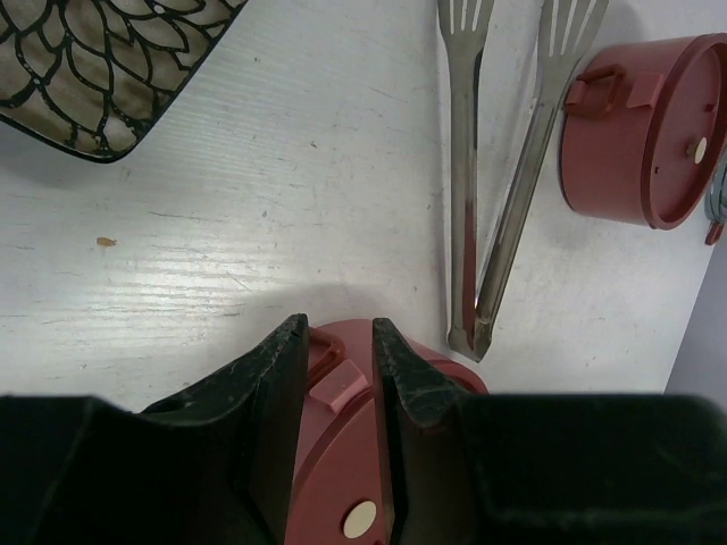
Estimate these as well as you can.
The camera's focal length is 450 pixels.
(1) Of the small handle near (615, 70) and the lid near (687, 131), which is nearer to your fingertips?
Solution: small handle
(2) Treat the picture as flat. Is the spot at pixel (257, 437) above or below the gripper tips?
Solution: below
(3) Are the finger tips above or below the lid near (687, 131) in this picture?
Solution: below
